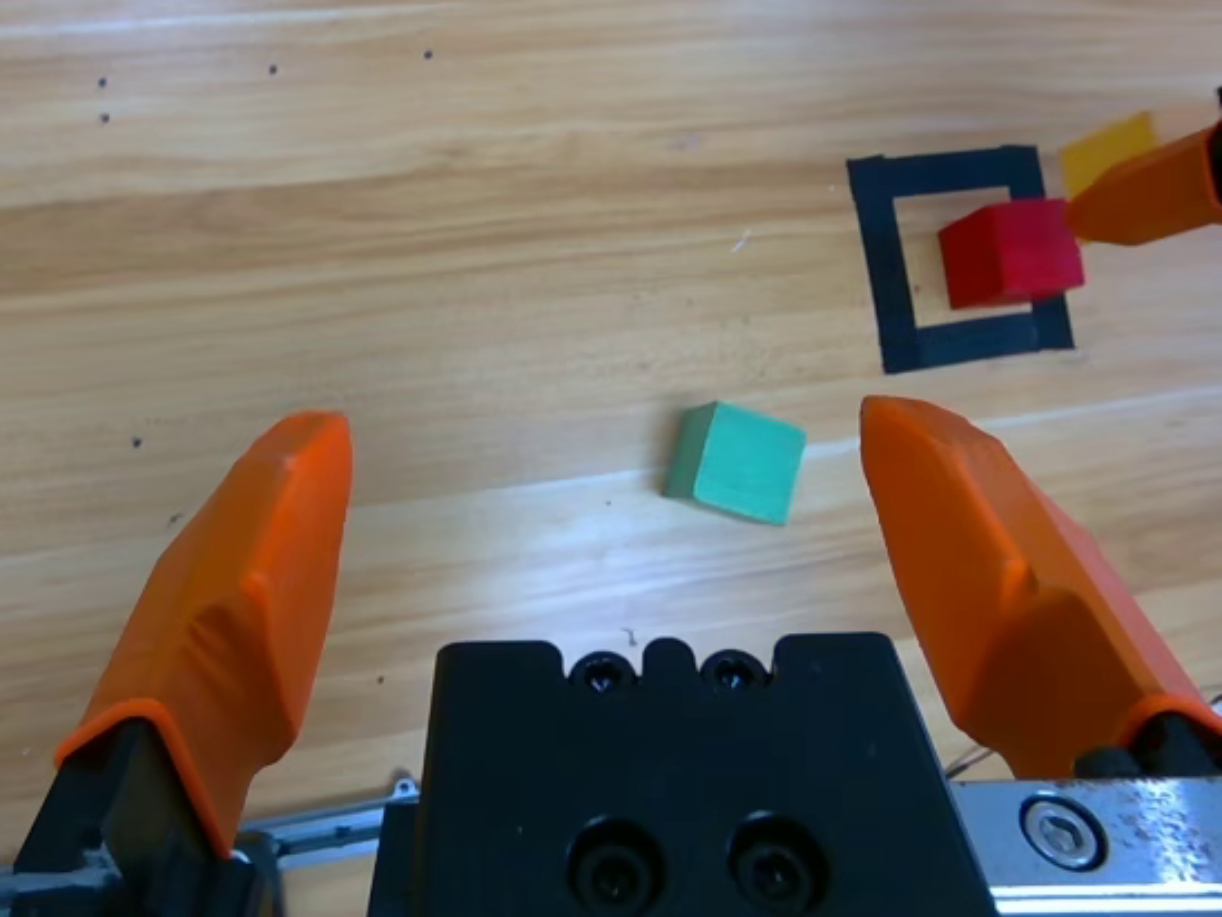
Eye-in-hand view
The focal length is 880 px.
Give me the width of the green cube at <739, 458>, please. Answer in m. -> Probably around 0.050 meters.
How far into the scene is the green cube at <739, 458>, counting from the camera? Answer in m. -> Depth: 0.345 meters.
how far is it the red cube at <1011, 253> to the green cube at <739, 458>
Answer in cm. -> Looks like 15.3 centimeters.
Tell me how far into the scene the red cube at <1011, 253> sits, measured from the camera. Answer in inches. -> 14.7 inches from the camera.
